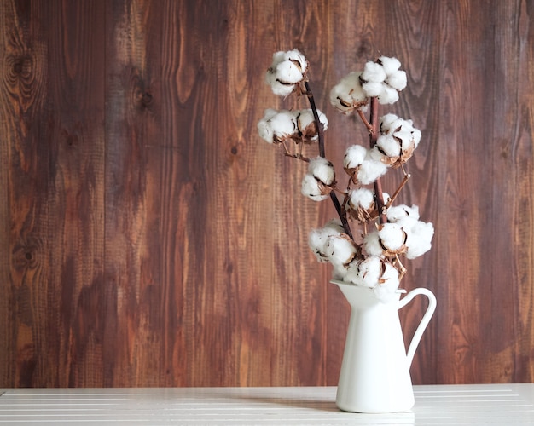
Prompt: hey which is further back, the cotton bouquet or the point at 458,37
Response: point at 458,37

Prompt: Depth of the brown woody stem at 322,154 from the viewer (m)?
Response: 1.75

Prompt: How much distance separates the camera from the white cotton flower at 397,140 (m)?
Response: 1.67

